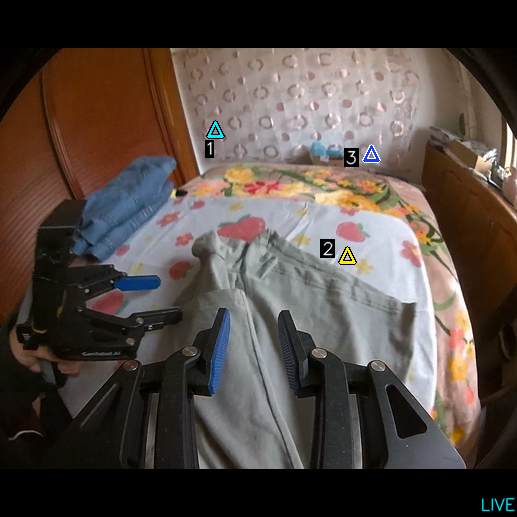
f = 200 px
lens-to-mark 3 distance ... 1.405 m.
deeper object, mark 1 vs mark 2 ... Mark 1.
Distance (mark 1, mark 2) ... 2.161 m.
